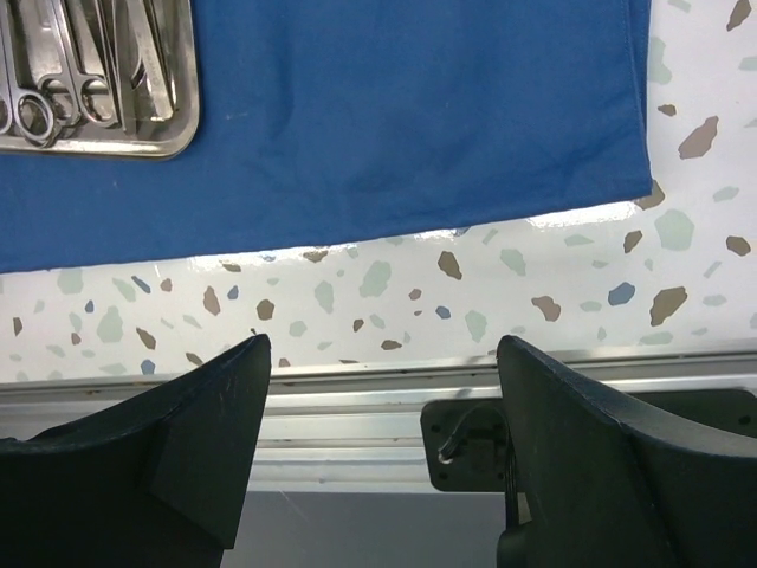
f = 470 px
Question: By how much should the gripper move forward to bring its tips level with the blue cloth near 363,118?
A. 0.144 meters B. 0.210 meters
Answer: A

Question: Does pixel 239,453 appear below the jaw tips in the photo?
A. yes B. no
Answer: A

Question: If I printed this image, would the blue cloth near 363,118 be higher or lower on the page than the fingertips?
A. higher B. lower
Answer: A

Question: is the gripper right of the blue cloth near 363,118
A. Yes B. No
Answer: A

